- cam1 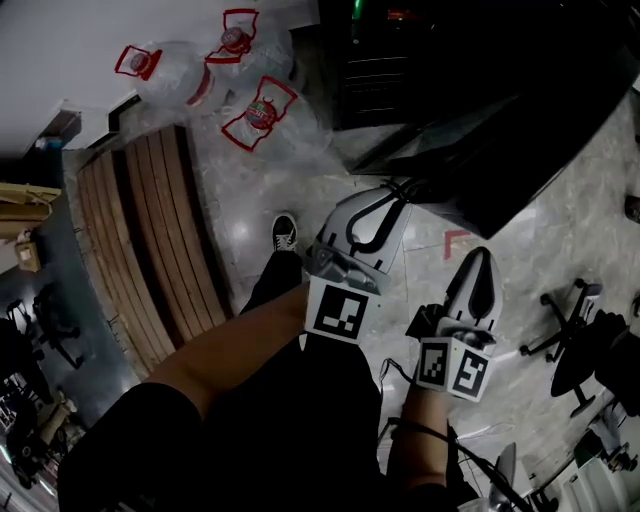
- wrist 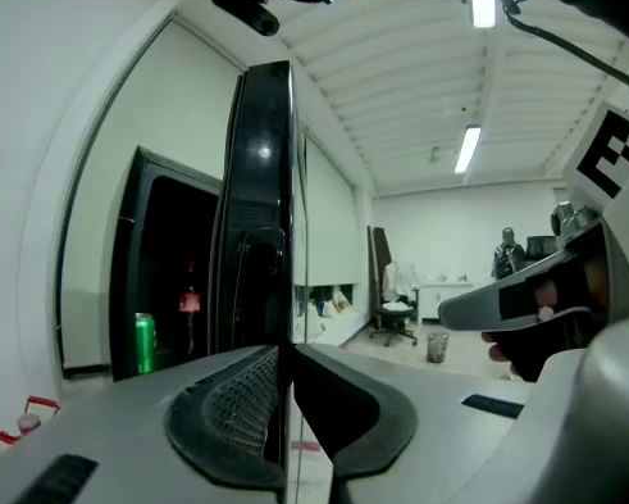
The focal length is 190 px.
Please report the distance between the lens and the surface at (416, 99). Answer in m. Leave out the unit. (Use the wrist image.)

1.95

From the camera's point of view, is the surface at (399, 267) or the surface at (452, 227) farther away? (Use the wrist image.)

surface at (452, 227)

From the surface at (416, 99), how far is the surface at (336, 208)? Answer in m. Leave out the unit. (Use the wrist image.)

1.82

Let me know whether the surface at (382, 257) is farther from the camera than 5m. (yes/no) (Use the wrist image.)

no

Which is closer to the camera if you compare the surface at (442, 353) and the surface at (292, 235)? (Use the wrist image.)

surface at (292, 235)

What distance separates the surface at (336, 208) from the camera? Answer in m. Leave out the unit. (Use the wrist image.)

2.86

